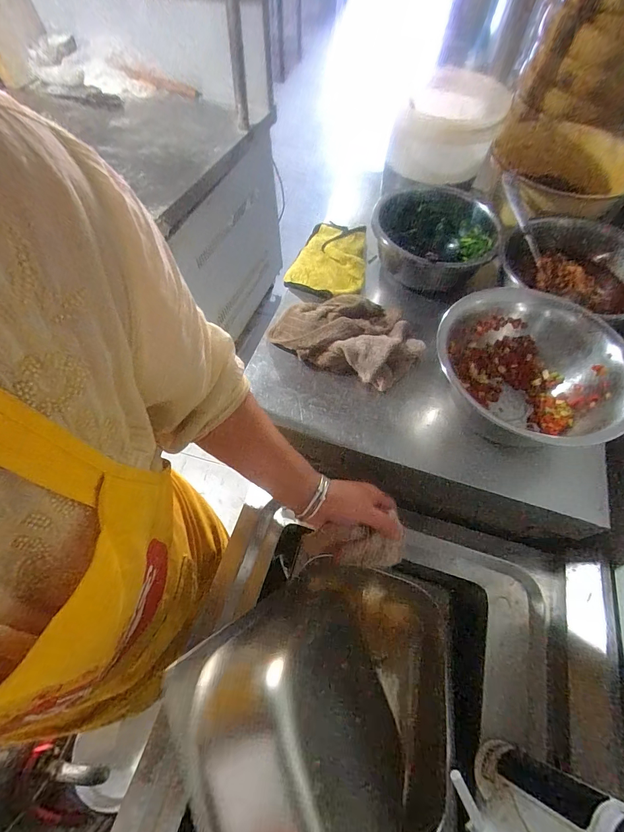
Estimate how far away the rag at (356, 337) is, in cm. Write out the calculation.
Endpoints: (288, 307), (411, 367)
Physical size: about 20.1 cm
Size in pixels = sqrt((411 - 288)^2 + (367 - 307)^2) = 137 px
Focal length: about 380 px
Distance from the camera = focal length * physical size / size in pixels = 380 * 20.1 / 137 = 55.8 cm
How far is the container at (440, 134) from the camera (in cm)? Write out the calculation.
Endpoints: (474, 71), (417, 183)
Physical size: about 22.1 cm
Size in pixels = sqrt((474 - 417)^2 + (183 - 71)^2) = 126 px
Distance from the camera = focal length * physical size / size in pixels = 380 * 22.1 / 126 = 66.7 cm
